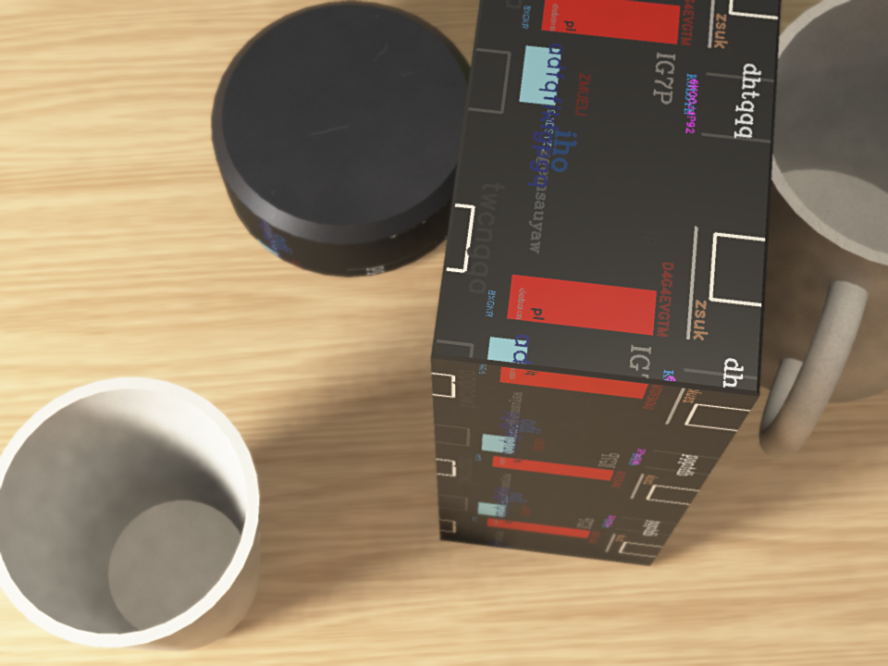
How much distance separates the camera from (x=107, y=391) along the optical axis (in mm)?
371

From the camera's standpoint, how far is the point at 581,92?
0.985ft

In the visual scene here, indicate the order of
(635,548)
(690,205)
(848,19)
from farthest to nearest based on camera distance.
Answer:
(635,548), (848,19), (690,205)

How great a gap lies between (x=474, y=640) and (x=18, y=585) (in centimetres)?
13.8

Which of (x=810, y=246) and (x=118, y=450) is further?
(x=118, y=450)

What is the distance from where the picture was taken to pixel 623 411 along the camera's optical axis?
29.7cm

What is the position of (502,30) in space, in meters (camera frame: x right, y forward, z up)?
(0.012, 0.306, 0.063)

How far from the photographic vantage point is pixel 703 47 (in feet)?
0.996

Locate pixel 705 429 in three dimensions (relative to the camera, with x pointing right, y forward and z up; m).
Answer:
(0.054, 0.302, -0.020)

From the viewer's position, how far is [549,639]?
1.408ft

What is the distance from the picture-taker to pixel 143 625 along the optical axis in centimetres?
42.7

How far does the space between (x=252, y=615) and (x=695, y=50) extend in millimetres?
221

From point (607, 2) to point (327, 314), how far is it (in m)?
0.184

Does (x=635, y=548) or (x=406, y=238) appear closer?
(x=635, y=548)

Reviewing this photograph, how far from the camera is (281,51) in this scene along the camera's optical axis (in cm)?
45.8

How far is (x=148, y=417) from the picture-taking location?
0.386 meters
